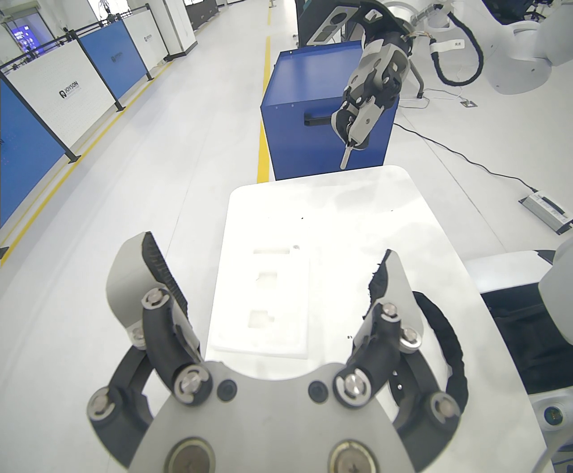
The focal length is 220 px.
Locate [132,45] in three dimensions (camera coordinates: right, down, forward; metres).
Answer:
(-2.657, -3.654, 3.694)

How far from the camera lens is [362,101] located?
0.256m

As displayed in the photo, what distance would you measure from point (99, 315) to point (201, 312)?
67.6cm

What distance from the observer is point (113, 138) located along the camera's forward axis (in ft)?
9.213

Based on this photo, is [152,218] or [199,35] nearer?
[152,218]

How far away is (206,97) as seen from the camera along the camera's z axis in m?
3.003

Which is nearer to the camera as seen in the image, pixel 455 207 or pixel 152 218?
pixel 455 207

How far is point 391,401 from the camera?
356 mm

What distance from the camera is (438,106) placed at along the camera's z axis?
6.465ft

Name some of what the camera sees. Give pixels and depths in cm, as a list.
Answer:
- blue cabinet [314,120]: 64.5 cm

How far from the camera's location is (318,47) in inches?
37.69

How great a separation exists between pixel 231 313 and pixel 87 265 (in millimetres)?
1645

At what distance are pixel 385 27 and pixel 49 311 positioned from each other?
209.5 cm

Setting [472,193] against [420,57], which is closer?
[472,193]

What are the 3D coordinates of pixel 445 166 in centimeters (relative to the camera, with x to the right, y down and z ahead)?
(125.5, -54.3, 151.3)

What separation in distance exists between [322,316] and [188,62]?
5.885 meters

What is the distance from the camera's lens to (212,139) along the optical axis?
2269 millimetres

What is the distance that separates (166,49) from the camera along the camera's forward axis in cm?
472.0
